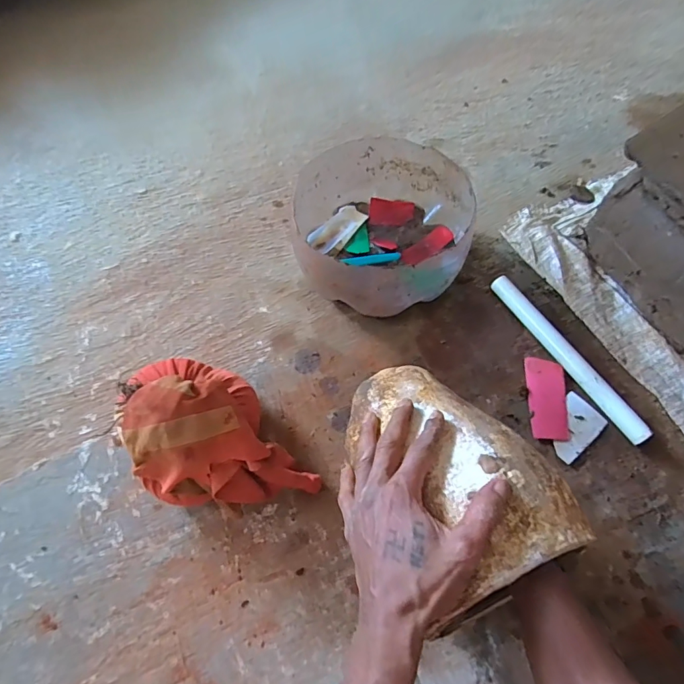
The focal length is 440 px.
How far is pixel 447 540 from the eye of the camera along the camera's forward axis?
30.7 cm

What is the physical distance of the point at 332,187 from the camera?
26.44 inches

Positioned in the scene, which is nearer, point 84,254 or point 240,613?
point 240,613

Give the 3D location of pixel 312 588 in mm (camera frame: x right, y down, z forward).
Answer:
(-31, 260, 469)

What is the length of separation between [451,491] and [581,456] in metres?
0.259

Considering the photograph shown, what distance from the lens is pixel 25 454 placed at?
0.549 meters

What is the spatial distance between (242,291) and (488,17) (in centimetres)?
91.4

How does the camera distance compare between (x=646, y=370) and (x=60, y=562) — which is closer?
(x=60, y=562)

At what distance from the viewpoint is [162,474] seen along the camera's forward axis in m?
0.455

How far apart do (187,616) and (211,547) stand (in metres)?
0.068

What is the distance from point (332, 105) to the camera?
2.846ft

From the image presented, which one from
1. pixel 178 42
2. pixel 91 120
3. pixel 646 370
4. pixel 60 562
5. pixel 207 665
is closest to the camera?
pixel 207 665

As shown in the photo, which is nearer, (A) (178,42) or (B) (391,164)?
(B) (391,164)

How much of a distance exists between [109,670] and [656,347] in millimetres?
726

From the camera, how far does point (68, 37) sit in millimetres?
1015

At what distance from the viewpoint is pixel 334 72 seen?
3.027 feet

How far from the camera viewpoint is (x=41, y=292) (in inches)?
26.30

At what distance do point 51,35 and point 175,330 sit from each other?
0.903m

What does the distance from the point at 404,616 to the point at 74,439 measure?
0.462 m

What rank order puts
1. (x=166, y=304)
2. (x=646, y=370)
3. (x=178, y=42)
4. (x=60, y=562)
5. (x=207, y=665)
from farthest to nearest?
1. (x=178, y=42)
2. (x=166, y=304)
3. (x=646, y=370)
4. (x=60, y=562)
5. (x=207, y=665)

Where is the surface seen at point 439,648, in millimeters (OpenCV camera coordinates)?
(96, 300, 437)

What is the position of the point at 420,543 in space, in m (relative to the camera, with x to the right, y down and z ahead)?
(0.054, 0.139, 0.308)

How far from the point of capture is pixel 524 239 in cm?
67.1
